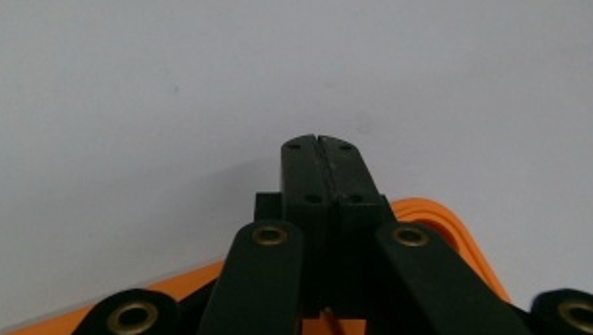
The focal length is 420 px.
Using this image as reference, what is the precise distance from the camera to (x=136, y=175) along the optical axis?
124mm

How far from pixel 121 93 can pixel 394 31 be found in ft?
0.35

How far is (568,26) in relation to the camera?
0.19 m

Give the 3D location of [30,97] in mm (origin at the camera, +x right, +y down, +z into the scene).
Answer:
(-84, -22, 131)

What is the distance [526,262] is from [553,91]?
7.7 centimetres

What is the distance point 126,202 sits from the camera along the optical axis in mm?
120

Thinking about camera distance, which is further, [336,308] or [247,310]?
[336,308]

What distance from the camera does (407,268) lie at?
2.51 inches

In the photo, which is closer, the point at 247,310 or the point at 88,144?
the point at 247,310

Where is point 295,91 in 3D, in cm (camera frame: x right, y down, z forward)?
(0.0, -2.6, 14.8)

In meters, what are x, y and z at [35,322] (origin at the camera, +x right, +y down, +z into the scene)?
(-0.064, 0.038, 0.101)

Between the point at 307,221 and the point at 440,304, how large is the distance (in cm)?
2.8

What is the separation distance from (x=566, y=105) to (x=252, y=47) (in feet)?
0.41

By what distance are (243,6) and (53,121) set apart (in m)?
0.08

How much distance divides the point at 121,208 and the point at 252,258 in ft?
0.23

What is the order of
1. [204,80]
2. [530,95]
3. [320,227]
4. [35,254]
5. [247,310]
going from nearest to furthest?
1. [247,310]
2. [320,227]
3. [35,254]
4. [204,80]
5. [530,95]

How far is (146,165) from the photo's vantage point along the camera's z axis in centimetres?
12.6

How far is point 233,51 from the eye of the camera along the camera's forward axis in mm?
153

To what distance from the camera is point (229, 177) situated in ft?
0.42

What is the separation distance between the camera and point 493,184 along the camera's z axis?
5.59 inches

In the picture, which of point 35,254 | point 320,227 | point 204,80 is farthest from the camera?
point 204,80

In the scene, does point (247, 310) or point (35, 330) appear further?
point (35, 330)

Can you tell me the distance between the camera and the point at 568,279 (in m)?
0.13
